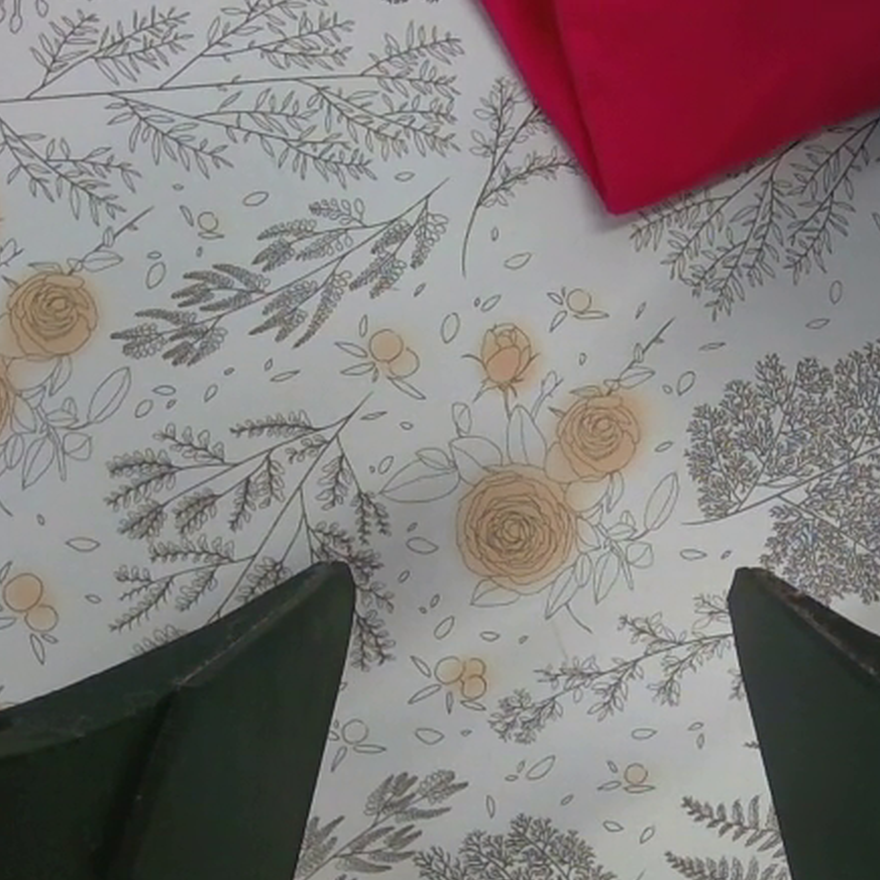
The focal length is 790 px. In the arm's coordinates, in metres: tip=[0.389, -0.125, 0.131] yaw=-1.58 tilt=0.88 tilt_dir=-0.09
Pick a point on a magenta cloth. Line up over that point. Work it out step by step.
Magenta cloth: pixel (669, 91)
Going straight down, the gripper lands at: (513, 542)
Offset right in the image ≈ 0.045 m
Offset up in the image ≈ 0.137 m
Image right, in the arm's axes = (cos(yaw), sin(yaw)) = (cos(-1.58), sin(-1.58)) = (-0.009, -1.000)
Image up, in the arm's axes = (-sin(yaw), cos(yaw)) = (1.000, -0.009)
Move = offset right · image right + offset up · image up = 0.045 · (-0.009, -1.000) + 0.137 · (1.000, -0.009) = (0.137, -0.046) m
Goal = tip + move = (0.389, -0.125) + (0.137, -0.046) = (0.526, -0.171) m
Length of the move = √(0.137² + (-0.046)²) = 0.145 m
Already lined up (within 0.02 m)? 0.145 ≥ 0.02, so no
